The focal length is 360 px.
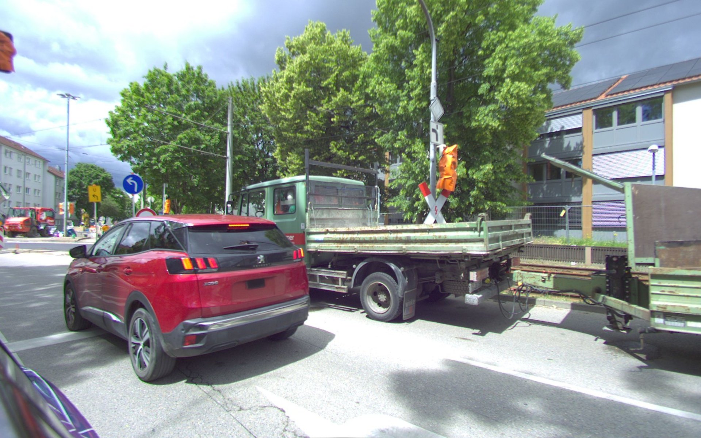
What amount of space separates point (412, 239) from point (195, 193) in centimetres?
2765

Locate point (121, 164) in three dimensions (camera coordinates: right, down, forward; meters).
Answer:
(-16.56, -3.86, 27.04)

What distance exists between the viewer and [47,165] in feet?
248

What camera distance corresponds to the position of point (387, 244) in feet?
17.2

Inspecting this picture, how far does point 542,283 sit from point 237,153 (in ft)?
107

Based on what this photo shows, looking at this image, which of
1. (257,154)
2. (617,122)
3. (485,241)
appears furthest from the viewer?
(257,154)

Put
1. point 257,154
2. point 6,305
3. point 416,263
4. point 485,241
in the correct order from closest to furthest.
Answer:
point 485,241 < point 416,263 < point 6,305 < point 257,154

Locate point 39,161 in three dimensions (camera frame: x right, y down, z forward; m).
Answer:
(-60.44, -10.77, 71.97)

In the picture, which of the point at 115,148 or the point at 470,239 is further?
the point at 115,148

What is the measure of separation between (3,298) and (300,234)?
853 centimetres

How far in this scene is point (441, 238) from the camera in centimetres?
471

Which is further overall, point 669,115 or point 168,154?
point 168,154

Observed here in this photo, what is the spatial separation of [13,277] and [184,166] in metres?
17.8

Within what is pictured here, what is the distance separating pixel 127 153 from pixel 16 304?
23.2m

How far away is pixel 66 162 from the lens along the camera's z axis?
3183 cm

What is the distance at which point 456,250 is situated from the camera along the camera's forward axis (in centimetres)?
459

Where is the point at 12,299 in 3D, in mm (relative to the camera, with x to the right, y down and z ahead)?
(-7146, 1716, 7820)

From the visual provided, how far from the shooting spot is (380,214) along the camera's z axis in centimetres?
802

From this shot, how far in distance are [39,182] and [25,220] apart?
2057 inches

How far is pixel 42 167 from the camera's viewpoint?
73537 millimetres

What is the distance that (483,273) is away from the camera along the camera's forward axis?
5024 mm

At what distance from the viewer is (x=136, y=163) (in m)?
26.8

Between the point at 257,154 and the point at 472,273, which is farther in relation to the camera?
the point at 257,154
